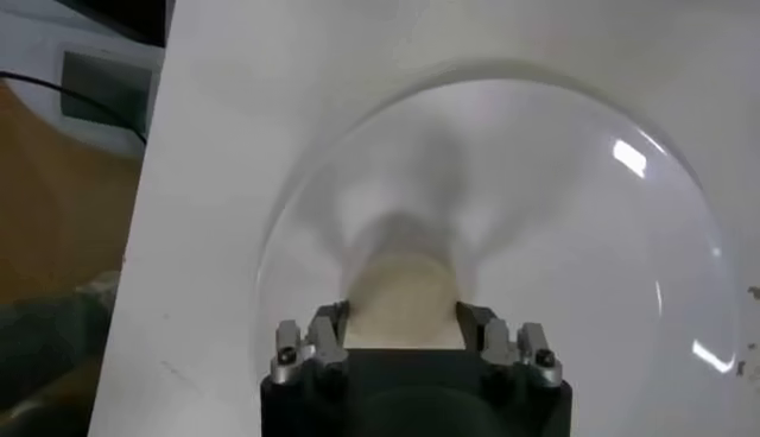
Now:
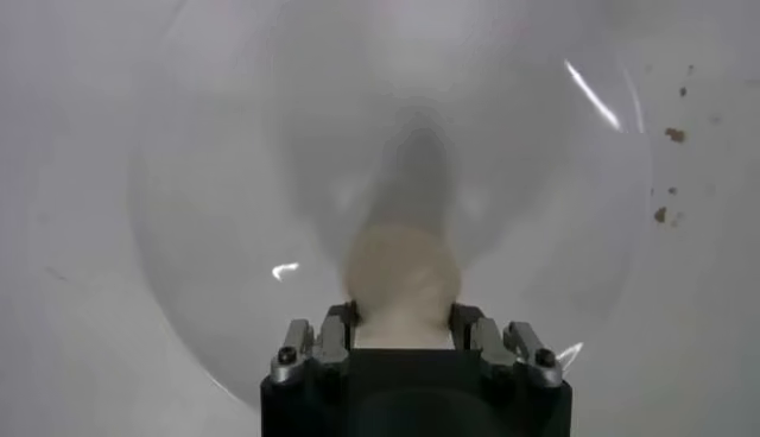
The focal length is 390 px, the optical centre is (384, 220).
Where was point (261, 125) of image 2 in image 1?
[374, 252]
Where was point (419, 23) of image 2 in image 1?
[529, 175]
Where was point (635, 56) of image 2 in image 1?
[724, 216]
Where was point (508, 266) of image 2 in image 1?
[587, 403]
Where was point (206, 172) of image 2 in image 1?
[319, 292]
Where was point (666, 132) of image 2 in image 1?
[750, 289]
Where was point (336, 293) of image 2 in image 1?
hidden
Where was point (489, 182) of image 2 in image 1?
[577, 322]
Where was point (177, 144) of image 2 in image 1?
[299, 266]
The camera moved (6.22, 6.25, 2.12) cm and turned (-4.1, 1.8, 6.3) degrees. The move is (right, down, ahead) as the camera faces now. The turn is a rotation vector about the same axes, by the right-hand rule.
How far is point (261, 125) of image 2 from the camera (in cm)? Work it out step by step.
Match in image 1: (374, 252)
Lens distortion: small
With the camera's turn undone = (374, 252) rotated by (4.1, -1.8, -6.3) degrees = (364, 226)
Parallax in x = 364 - 261 = 103 px
Pixels from centre = 364 - 384 = -20 px
Depth = (focal length × move right - pixels from centre × move ahead) / parallax = (390 × 6.22 - (-20) × 2.12) / 103 = (2425.8 - (-42.4)) / 103 = 2468.2 / 103 = 24.0 cm
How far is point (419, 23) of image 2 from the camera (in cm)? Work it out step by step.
Match in image 1: (529, 175)
Lens distortion: small
With the camera's turn undone = (529, 175) rotated by (4.1, -1.8, -6.3) degrees = (510, 132)
Parallax in y = 132 - 23 = 109 px
Pixels from centre = 132 - 220 = -88 px
Depth = (focal length × move down - pixels from centre × move ahead) / parallax = (390 × 6.25 - (-88) × 2.12) / 109 = (2437.5 - (-186.56)) / 109 = 2624.06 / 109 = 24.1 cm
